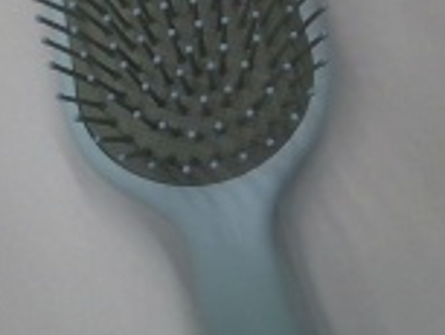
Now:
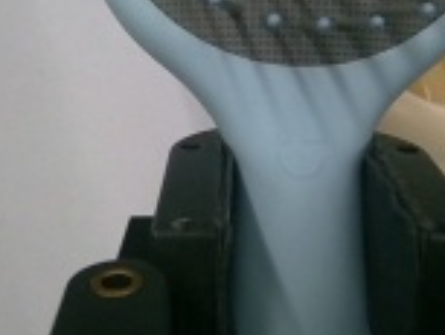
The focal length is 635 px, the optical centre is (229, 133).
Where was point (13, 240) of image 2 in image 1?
out of view
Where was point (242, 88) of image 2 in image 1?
moved
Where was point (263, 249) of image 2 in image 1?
moved
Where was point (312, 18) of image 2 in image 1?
moved
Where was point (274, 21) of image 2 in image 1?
moved
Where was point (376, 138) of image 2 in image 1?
on the gripper
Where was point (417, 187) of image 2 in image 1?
on the gripper
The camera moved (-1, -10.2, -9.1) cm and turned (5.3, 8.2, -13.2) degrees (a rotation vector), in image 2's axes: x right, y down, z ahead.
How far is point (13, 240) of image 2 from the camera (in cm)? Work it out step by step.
Match in image 1: out of view, so can't triangulate
Estimated depth ≈ 27.8 cm
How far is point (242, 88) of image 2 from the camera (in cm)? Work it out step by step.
Match in image 1: it moved, so can't triangulate
Estimated depth ≈ 9.4 cm
